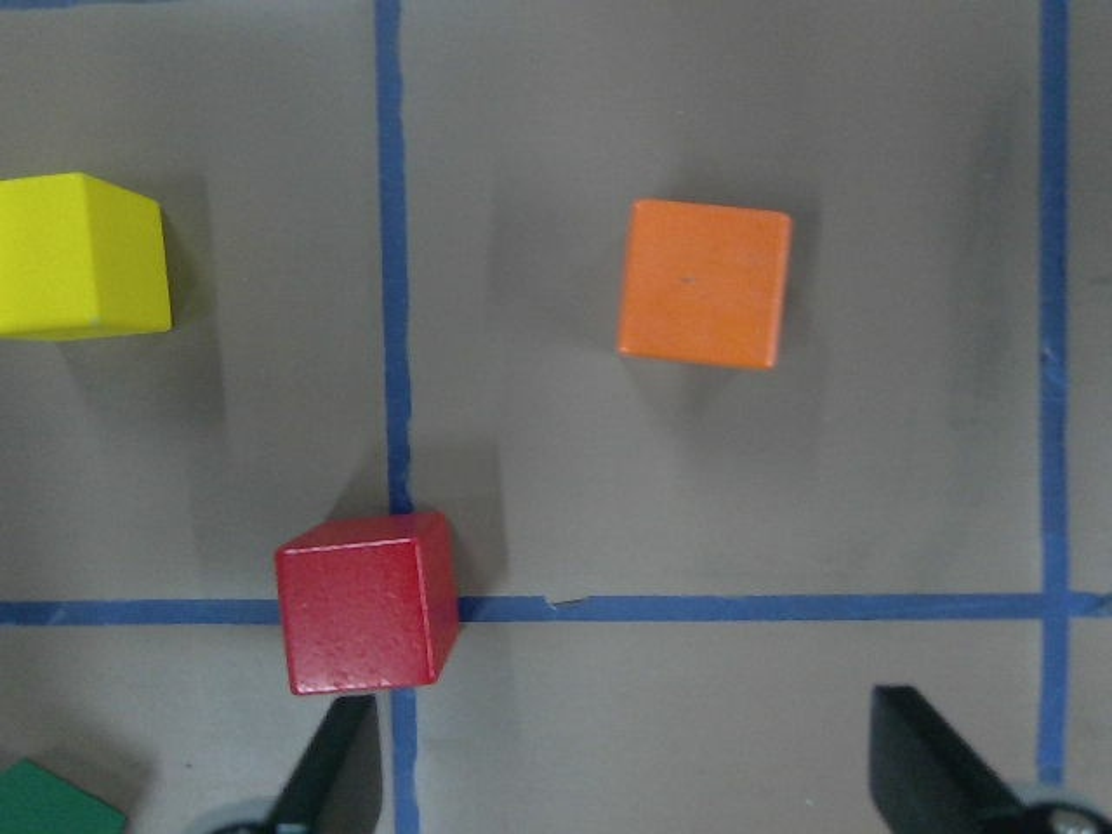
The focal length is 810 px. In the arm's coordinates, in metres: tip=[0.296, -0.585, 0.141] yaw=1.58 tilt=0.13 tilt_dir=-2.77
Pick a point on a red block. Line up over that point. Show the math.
Red block: at (369, 598)
Going straight down, the gripper lands at: (611, 572)
Offset right in the picture ≈ -0.079 m
Offset up in the picture ≈ 0.002 m
Picture right, in the arm's axes = (cos(yaw), sin(yaw)) = (cos(1.58), sin(1.58)) = (-0.009, 1.000)
Picture up, in the arm's axes = (-sin(yaw), cos(yaw)) = (-1.000, -0.009)
Move = offset right × picture right + offset up × picture up = -0.079 × (-0.009, 1.000) + 0.002 × (-1.000, -0.009) = (-0.001, -0.079) m
New position = tip + move = (0.296, -0.585) + (-0.001, -0.079) = (0.295, -0.664) m
Distance to move = √((-0.001)² + (-0.079)²) = 0.079 m
Lined up before the move (within 0.02 m)? 0.079 ≥ 0.02, so no
